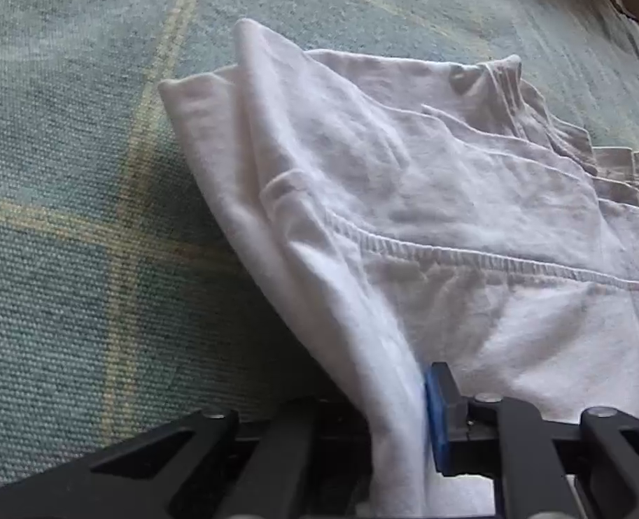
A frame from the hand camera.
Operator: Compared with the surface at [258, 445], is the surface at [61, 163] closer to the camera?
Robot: no
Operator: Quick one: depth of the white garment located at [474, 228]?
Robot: 17.2 cm
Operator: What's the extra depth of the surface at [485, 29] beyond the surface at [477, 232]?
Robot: 10.3 cm
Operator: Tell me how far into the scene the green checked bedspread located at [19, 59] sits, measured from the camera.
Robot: 12.5 cm
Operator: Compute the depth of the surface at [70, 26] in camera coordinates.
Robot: 13.8 cm
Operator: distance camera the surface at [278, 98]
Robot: 13.8 cm
